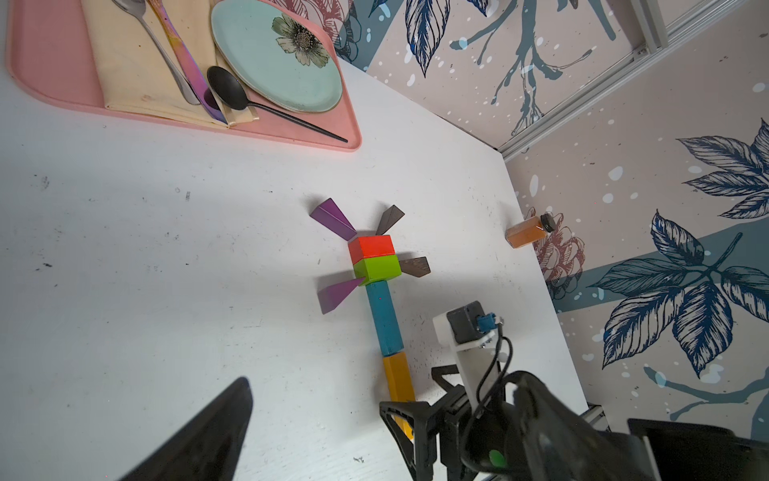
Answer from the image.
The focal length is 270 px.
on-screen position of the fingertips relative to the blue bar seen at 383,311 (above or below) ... Below.
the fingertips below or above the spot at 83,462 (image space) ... Above.
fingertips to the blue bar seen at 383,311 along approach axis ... 22.4 cm.
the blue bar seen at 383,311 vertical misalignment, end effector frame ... Down by 16.7 cm.
